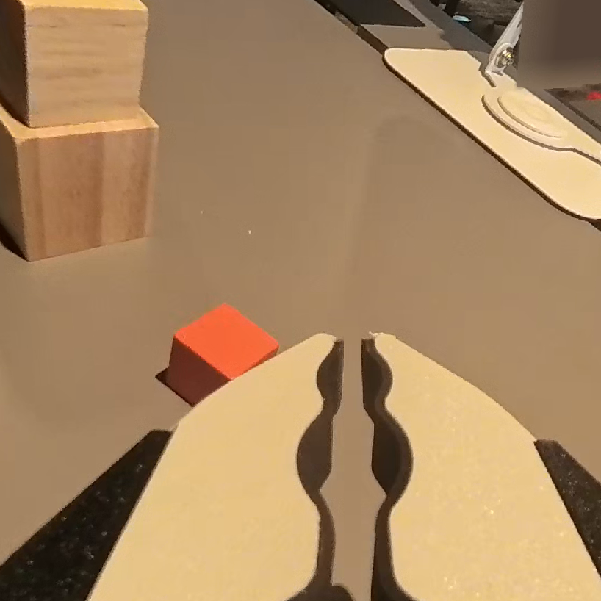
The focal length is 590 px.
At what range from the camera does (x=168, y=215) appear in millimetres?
281

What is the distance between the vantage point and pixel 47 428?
187mm

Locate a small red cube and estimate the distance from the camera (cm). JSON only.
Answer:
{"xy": [222, 348], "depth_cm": 19.6}

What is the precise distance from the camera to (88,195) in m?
0.234

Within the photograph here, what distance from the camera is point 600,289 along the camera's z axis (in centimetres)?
33.9
